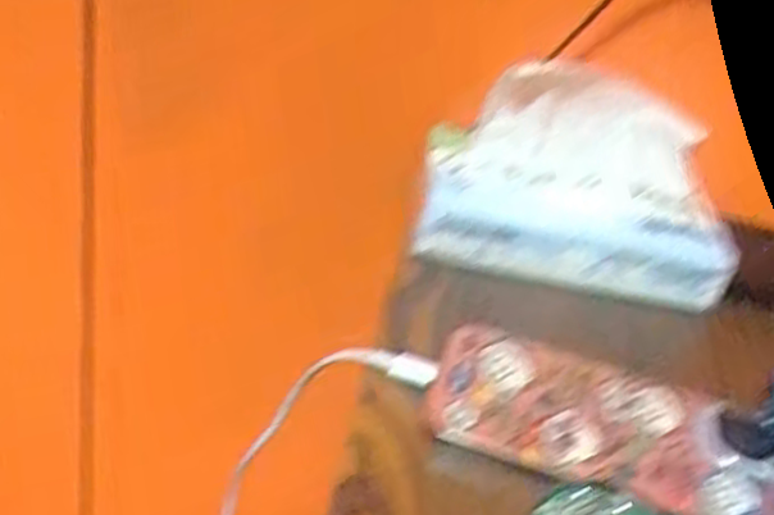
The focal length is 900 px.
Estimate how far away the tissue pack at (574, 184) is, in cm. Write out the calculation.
Endpoints: (424, 195), (738, 257)
Actual size ≈ 16.0 cm
Size in the image = √((738 - 424)² + (257 - 195)²) = 320 px
Distance = focal length · actual size / size in the image = 900 · 16.0 / 320 = 45.0 cm
